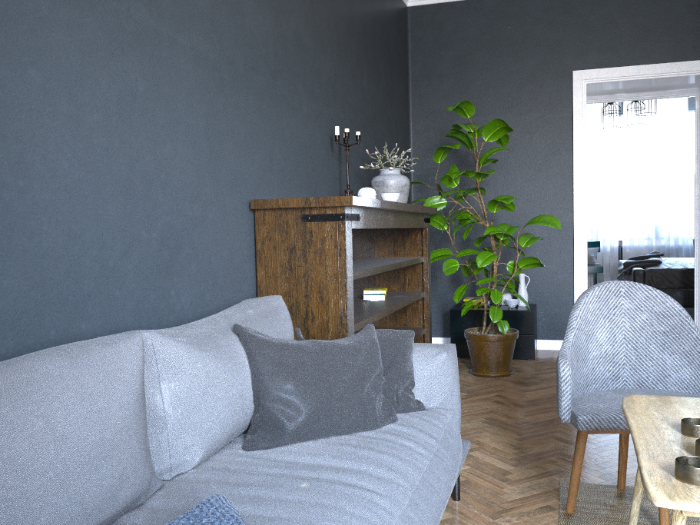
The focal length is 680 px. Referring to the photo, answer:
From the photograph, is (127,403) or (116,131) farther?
(116,131)

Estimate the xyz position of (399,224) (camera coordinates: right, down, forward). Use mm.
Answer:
(268, -209, 3699)

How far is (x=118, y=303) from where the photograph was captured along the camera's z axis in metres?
2.06

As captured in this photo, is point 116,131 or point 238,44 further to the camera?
point 238,44

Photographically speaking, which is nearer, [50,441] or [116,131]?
[50,441]

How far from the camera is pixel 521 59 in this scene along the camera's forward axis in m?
5.62

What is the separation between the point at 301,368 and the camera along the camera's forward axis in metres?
1.98

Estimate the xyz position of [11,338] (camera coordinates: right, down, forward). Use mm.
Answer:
(-818, 184, 1663)

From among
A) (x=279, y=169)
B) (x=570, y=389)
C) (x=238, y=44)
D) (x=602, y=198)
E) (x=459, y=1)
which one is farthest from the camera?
(x=602, y=198)

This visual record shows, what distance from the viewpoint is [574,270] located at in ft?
18.2

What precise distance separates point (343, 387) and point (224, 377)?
365mm

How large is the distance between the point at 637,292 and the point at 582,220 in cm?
306

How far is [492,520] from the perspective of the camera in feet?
7.82

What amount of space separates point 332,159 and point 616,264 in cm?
704

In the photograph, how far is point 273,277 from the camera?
2.91 metres

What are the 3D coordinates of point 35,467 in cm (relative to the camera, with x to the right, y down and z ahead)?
(-55, 36, 120)

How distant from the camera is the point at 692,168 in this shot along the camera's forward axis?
9760 millimetres

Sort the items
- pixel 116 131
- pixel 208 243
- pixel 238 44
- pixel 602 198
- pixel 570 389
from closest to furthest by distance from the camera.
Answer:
pixel 116 131 → pixel 570 389 → pixel 208 243 → pixel 238 44 → pixel 602 198

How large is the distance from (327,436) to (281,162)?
5.24 feet

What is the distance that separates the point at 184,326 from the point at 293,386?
0.38 metres

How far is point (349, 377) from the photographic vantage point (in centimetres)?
205

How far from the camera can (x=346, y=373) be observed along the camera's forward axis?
203cm

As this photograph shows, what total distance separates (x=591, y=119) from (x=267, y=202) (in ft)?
26.5
